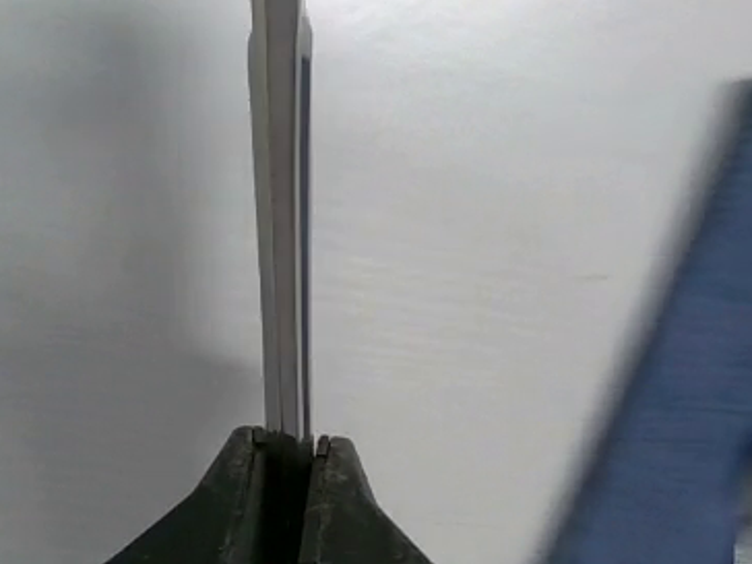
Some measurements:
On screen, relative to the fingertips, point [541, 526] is lower.
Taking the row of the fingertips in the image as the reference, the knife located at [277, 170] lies above it.
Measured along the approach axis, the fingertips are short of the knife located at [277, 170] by 52 mm.
